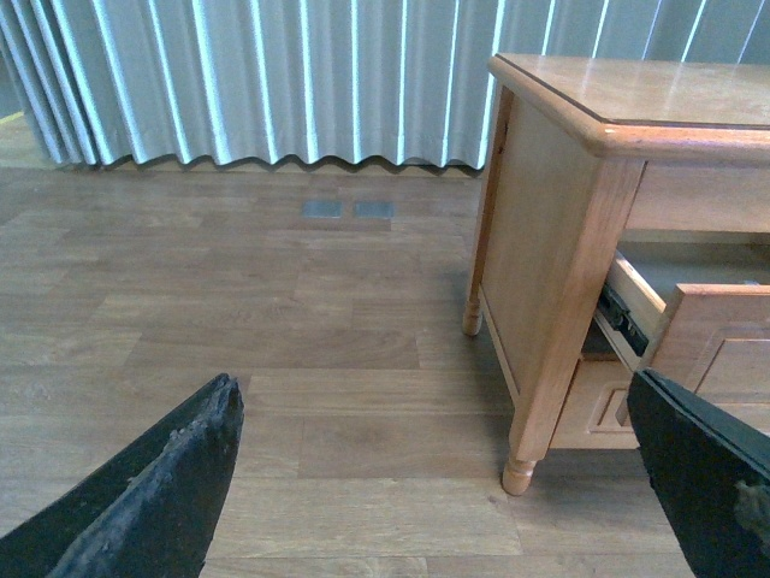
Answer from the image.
The drawer at (710, 331) - right of the hand or not? (yes/no)
=> yes
Determine if the end effector, advanced 50 centimetres along its pointing direction, would still be short of the drawer at (710, 331). (yes/no)
=> no
